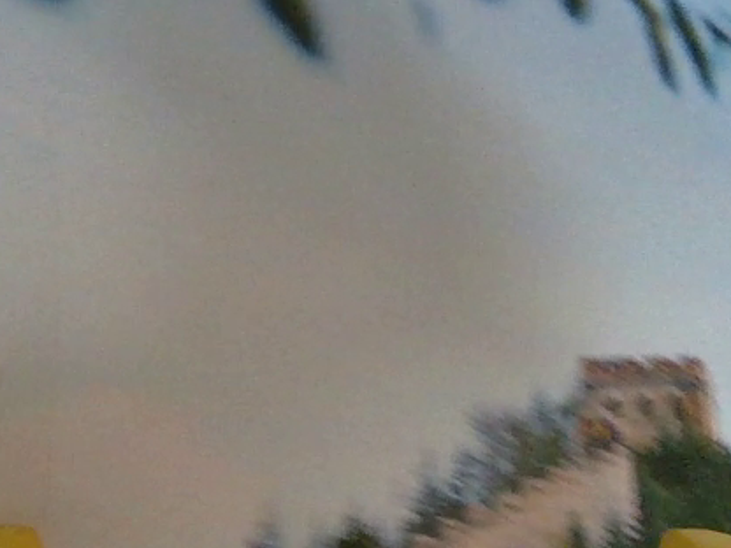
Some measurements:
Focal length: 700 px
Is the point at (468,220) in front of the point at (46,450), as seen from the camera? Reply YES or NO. NO
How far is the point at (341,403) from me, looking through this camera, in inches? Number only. 4.7
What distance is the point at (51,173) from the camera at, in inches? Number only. 4.0
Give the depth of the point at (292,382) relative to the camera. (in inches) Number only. 4.5
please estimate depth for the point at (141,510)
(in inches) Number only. 4.0
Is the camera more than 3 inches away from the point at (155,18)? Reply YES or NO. YES
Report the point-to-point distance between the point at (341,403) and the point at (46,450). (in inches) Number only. 1.9
